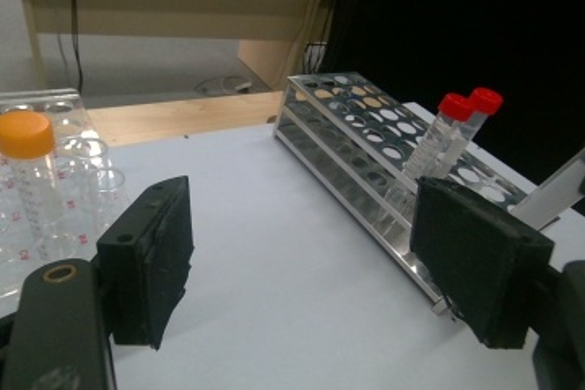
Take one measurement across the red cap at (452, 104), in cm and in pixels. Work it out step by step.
Actual size ≈ 1.9 cm
Endpoints: (444, 99), (469, 114)
Size in pixels = √((469 - 444)² + (114 - 99)²) = 29 px
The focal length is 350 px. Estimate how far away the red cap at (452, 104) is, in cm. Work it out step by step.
Depth = focal length × actual size / size in pixels = 350 × 1.9 / 29 = 22.9 cm
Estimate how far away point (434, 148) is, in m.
0.258
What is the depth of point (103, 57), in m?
1.897
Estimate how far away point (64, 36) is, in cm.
123.8
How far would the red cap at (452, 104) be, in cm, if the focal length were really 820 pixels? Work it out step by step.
Depth = focal length × actual size / size in pixels = 820 × 1.9 / 29 = 53.7 cm
